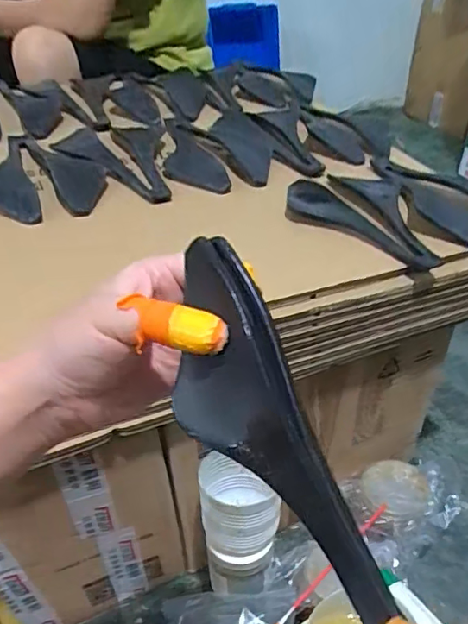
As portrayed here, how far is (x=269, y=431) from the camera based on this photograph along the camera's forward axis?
256mm

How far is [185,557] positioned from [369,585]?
533 mm

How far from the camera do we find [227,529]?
551mm

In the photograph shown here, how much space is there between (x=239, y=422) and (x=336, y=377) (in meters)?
0.401

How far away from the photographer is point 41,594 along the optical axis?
0.599 meters

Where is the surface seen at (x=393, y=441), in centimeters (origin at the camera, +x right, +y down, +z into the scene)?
(24.6, 20.1, 77.5)

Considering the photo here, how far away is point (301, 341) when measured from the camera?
571 millimetres

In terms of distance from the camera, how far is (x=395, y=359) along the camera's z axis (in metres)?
0.673

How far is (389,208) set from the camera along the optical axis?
0.698m

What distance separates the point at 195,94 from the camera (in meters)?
1.022

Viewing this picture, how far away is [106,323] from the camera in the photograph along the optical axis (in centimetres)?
28.5

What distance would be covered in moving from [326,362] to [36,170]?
1.470 feet

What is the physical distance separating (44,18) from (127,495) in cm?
90.7

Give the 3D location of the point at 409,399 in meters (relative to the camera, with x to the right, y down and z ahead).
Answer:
(0.257, 0.131, 0.748)

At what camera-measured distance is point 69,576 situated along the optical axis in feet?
1.985

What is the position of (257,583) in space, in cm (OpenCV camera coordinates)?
(3.0, 35.2, 62.1)

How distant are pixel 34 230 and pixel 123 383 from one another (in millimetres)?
411
